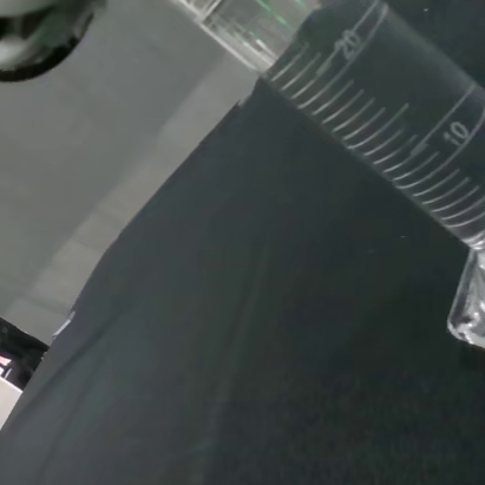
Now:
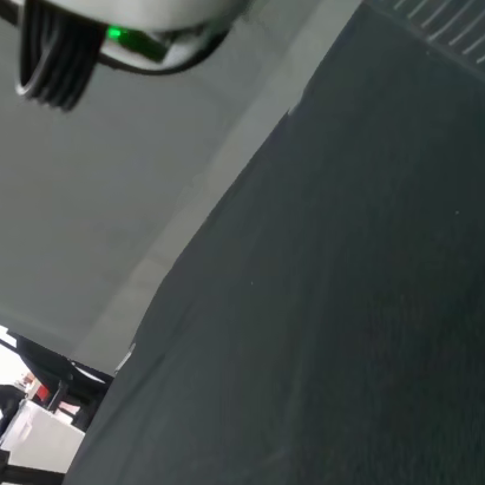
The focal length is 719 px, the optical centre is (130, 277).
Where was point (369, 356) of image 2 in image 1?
[285, 370]
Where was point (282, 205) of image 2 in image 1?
[225, 202]
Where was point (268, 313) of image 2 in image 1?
[203, 309]
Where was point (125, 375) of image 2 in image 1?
[62, 344]
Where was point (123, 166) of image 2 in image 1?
[75, 132]
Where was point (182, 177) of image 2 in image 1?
[132, 148]
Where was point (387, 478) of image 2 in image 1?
[288, 481]
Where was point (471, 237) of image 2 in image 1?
[379, 278]
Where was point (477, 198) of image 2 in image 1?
[388, 243]
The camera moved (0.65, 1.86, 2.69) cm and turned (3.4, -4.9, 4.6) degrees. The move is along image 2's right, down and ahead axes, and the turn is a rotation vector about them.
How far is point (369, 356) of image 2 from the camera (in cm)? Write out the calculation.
Match in image 1: (285, 370)
Lens distortion: small
Corrected for the turn = (285, 370) rotated by (-3.4, 4.9, -4.6) degrees = (361, 401)
Shift in y = 401 − 356 = 45 px
Pixels from centre = 401 − 277 = 124 px
Depth = (focal length × move down − pixels from centre × move ahead) ÷ shift = (719 × 1.86 − 124 × 2.69) ÷ 45 = (1337.34 − 333.56) ÷ 45 = 1003.78 ÷ 45 = 22.3 cm
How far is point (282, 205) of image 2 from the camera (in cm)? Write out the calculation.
Match in image 1: (225, 202)
Lens distortion: small
Corrected for the turn = (225, 202) rotated by (-3.4, 4.9, -4.6) degrees = (283, 234)
Shift in y = 234 − 205 = 29 px
Pixels from centre = 234 − 277 = -43 px
Depth = (focal length × move down − pixels from centre × move ahead) ÷ shift = (719 × 1.86 − (-43) × 2.69) ÷ 29 = (1337.34 − (-115.67)) ÷ 29 = 1453.01 ÷ 29 = 50.1 cm
